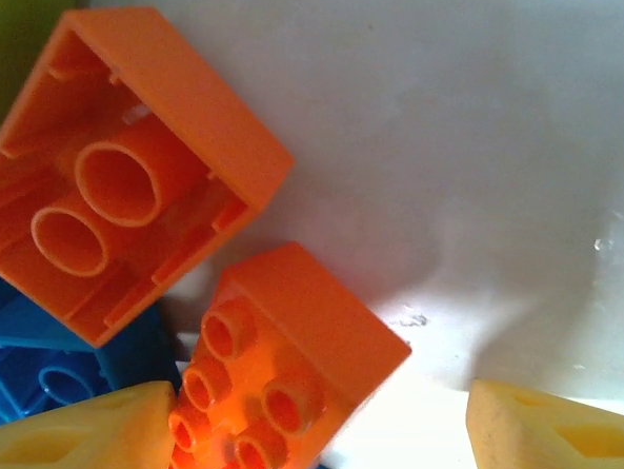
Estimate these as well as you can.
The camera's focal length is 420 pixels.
(1) Tell me the distance from the viewpoint to the spot at (203, 363).
[1] 17 cm
[2] 8 cm
Solution: [2]
(2) So how much further back is the spot at (34, 395) than the spot at (81, 303), then?
[1] 2 cm
[2] 4 cm
Solution: [1]
(3) What's the 3D distance the orange lego at (283, 366) to the spot at (34, 395)?
[1] 7 cm
[2] 1 cm
[3] 2 cm
[4] 4 cm
Solution: [1]
(4) How far is the spot at (506, 352) from me, looking through this camera?
[1] 4 cm
[2] 9 cm
[3] 6 cm
[4] 13 cm
Solution: [2]
(5) is the camera less than 10 cm away from the orange lego at (283, 366)
[1] No
[2] Yes
Solution: [2]
(6) Camera distance of the spot at (163, 429)?
[1] 14 cm
[2] 39 cm
[3] 24 cm
[4] 9 cm
Solution: [4]
